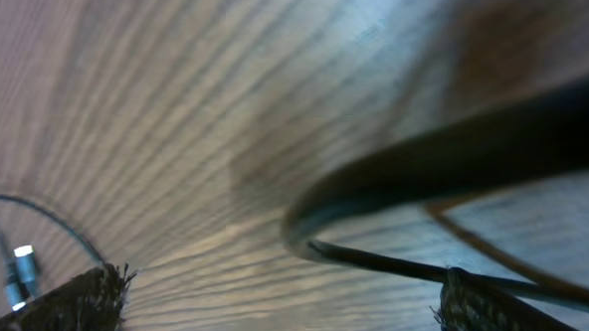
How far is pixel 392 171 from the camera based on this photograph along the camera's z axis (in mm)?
113

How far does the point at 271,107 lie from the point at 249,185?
3.8cm

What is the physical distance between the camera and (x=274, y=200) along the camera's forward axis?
139 millimetres

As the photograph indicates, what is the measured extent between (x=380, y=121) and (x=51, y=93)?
17.3cm

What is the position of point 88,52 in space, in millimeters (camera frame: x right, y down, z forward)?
(-96, -53, 146)

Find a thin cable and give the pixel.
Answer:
(389, 263)

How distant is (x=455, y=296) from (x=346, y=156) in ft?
0.18

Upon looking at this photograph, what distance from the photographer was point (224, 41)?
4.63 inches

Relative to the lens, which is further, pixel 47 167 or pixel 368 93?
pixel 47 167

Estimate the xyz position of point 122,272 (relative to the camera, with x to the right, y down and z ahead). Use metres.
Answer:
(-0.118, 0.074, 0.218)

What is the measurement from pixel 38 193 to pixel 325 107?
0.22m

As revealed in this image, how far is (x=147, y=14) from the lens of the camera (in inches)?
4.94

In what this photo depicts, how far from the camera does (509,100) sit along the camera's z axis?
9.1 cm

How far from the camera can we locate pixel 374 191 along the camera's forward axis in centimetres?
11.9

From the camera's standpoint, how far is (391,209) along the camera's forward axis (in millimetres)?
119

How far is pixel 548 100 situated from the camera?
0.09m

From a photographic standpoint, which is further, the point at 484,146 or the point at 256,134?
the point at 256,134
